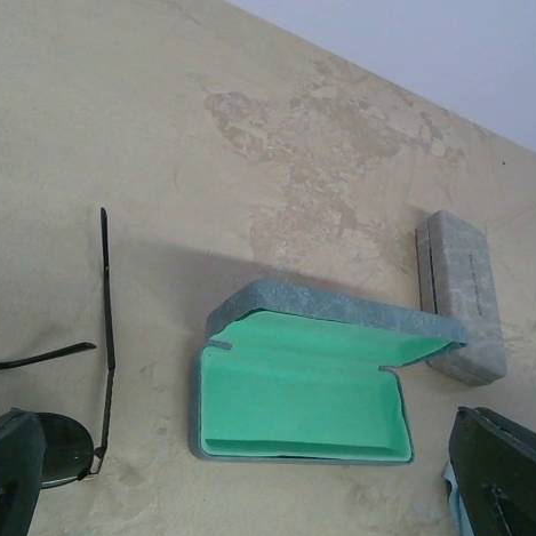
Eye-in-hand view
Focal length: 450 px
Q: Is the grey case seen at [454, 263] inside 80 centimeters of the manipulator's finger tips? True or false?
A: true
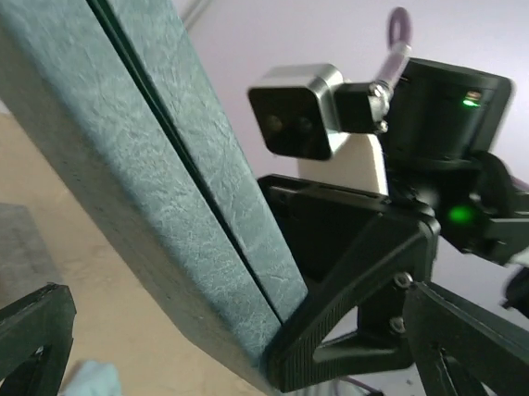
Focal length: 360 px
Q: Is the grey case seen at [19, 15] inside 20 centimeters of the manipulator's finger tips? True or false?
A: true
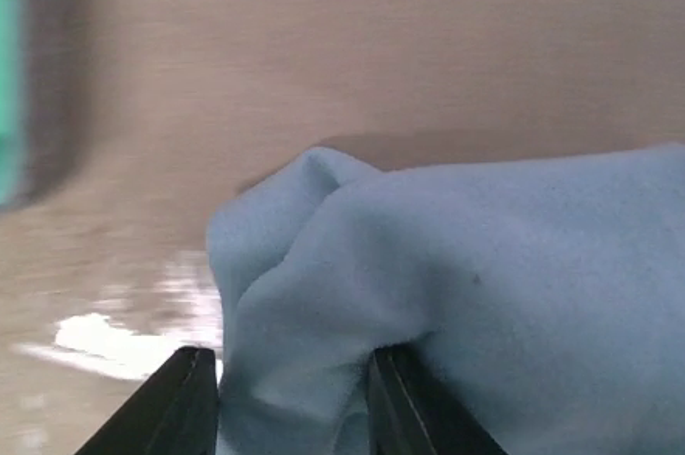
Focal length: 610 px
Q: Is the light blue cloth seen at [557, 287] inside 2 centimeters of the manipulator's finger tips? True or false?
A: false
